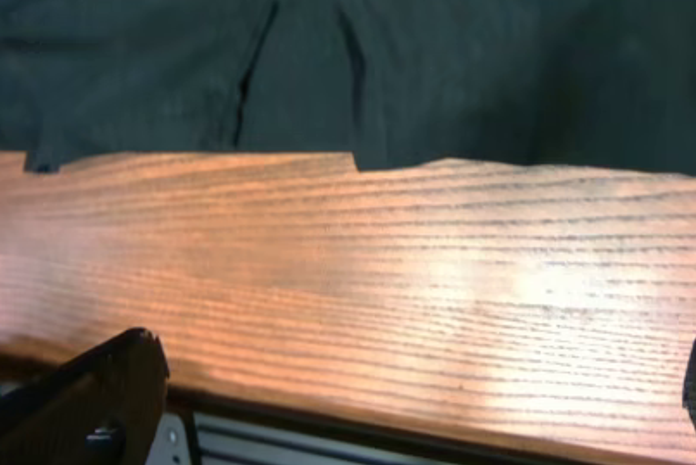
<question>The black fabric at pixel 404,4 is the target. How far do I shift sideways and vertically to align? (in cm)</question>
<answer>left 1.1 centimeters / up 2.7 centimeters</answer>
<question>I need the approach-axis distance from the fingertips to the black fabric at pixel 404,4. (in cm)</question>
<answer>about 19.1 centimeters</answer>
